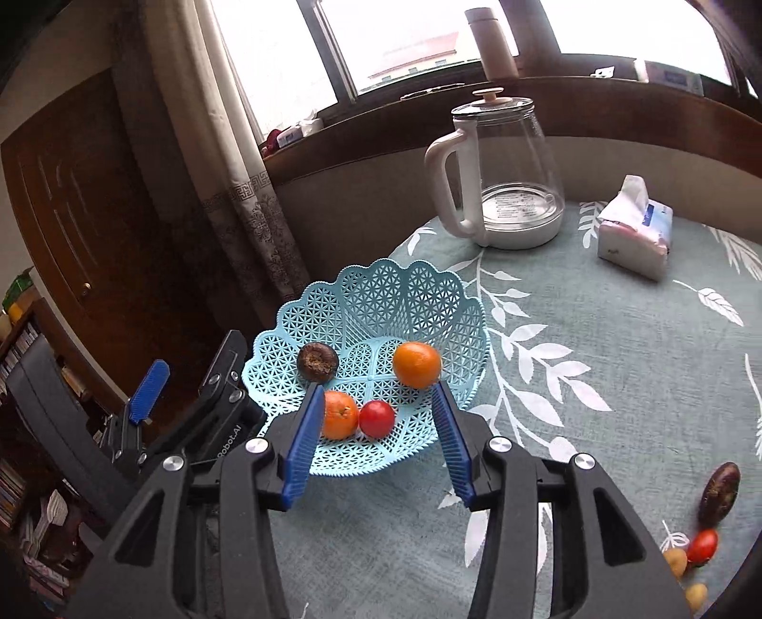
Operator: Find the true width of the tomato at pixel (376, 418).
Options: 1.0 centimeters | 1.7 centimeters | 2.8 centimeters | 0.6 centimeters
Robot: 2.8 centimeters
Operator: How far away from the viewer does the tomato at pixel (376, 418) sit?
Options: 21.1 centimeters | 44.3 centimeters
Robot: 21.1 centimeters
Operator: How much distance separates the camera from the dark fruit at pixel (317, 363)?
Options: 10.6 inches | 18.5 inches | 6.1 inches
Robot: 10.6 inches
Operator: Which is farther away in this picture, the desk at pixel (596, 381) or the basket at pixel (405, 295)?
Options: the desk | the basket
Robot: the basket
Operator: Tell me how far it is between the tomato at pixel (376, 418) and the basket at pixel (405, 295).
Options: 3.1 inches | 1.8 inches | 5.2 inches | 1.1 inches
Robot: 5.2 inches
